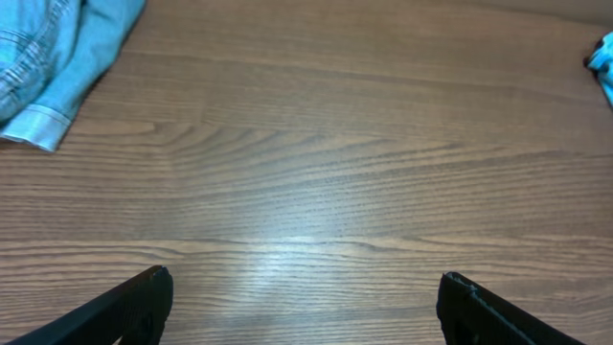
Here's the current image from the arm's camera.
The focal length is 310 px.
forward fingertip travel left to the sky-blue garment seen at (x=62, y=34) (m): 0.264
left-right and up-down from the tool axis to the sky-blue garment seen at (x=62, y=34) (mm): 243 left and 61 up
